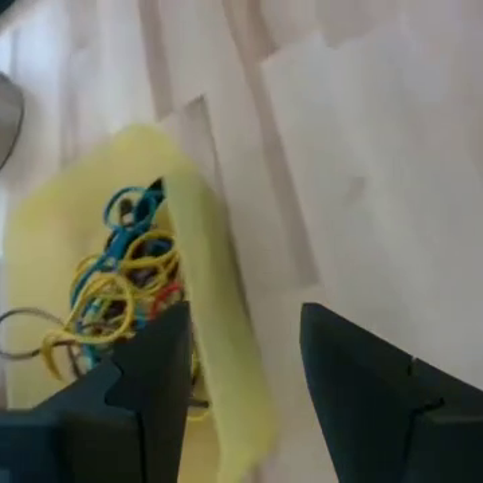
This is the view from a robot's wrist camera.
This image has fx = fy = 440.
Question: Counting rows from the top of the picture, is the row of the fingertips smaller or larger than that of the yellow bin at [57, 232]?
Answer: The row number is larger for the fingertips.

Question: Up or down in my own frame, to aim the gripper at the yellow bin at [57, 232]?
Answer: It's down in the gripper's frame.

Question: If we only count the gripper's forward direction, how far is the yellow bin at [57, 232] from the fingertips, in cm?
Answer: Roughly 18.5 centimeters ahead of the tips.

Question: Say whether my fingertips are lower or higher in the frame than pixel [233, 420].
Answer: In the frame, the fingertips appear higher than pixel [233, 420].

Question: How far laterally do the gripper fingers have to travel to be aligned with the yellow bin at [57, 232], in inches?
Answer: 4.5 inches to the left or so.

